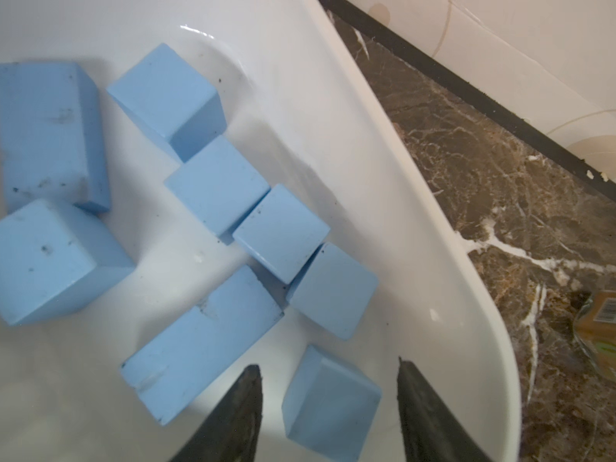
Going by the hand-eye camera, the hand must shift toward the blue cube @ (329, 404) down.
